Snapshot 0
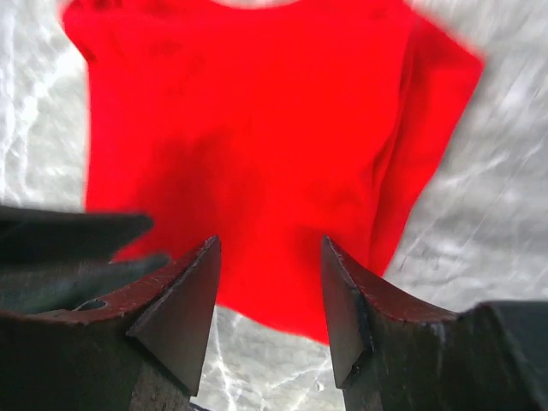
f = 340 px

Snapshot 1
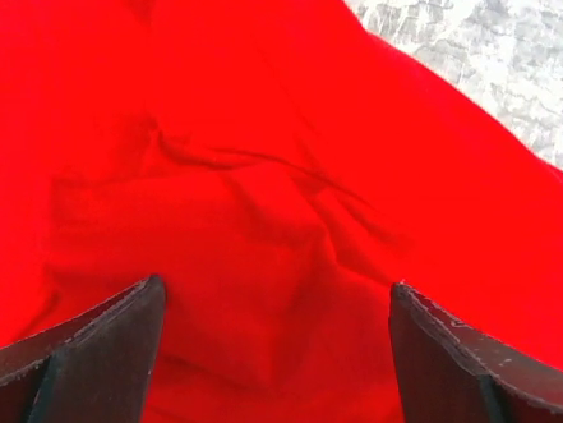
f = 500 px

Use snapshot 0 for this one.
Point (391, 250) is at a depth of 0.21 metres.
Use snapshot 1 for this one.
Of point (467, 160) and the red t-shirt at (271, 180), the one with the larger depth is point (467, 160).
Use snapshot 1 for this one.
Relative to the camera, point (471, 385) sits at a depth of 0.08 metres.
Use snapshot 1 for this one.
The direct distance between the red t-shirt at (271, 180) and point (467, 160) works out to 0.09 metres.
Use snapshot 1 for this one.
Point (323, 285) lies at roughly 0.19 metres from the camera.
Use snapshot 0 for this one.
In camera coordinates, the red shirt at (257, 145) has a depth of 0.21 metres.
